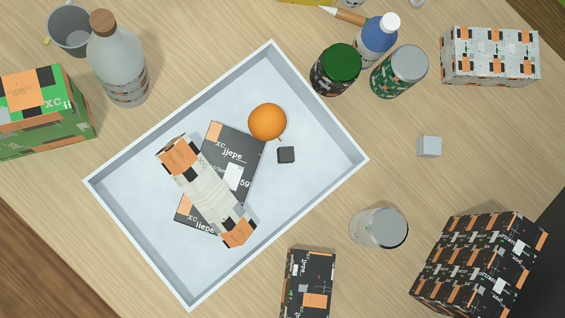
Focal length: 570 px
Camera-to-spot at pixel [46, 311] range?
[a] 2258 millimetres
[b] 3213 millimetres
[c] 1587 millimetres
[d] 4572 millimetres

c

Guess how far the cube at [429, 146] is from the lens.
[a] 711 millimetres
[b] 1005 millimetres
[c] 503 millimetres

b

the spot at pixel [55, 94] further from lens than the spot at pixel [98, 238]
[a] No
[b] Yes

a

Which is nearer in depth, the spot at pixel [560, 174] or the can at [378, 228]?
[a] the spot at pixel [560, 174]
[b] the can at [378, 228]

b

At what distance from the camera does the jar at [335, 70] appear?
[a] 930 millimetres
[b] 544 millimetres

a

